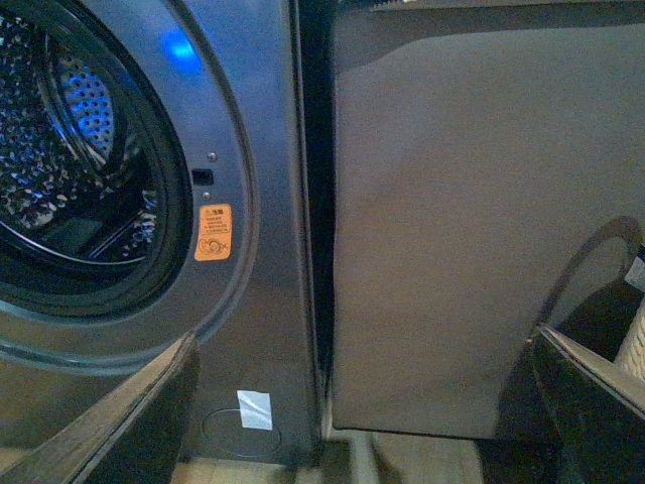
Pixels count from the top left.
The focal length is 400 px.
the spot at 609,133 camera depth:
32.4 cm
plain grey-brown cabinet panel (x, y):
463,222
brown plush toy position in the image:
no brown plush toy visible
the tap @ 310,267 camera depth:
not in view
